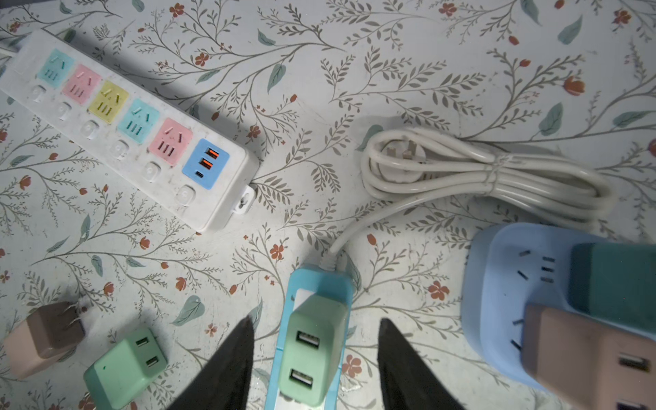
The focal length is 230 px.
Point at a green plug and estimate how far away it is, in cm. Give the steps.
Location: (121, 373)
Endpoints: (108, 351), (141, 391)
Apparent size = √((141 − 108)² + (391 − 351)²) = 52 px
Actual size ≈ 4.1 cm
Distance from the camera = focal length × actual size ÷ apparent size = 230 × 4.1 ÷ 52 = 18.1 cm
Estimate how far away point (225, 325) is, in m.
0.205
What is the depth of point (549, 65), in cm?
20.3
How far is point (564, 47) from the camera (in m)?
0.203
